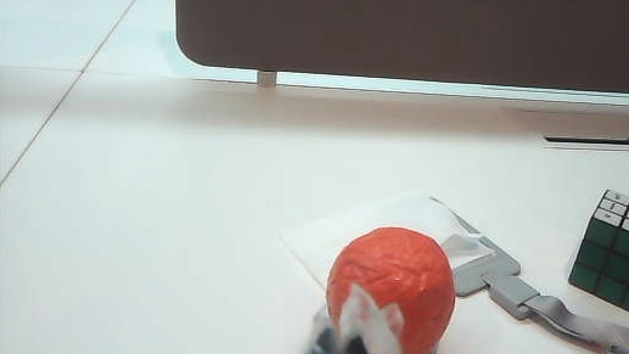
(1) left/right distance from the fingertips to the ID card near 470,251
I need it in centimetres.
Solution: 6.5 centimetres to the right
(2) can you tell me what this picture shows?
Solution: a red wrinkled round object at the gripper's tip on a white table, with a clear badge holder on a grey strap, a puzzle cube at the right and a big dark panel at the back.
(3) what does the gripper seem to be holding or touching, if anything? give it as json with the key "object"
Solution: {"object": "red wrinkled round object"}
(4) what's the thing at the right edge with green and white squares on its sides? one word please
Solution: cube
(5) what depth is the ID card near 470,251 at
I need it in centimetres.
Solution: about 41.5 centimetres
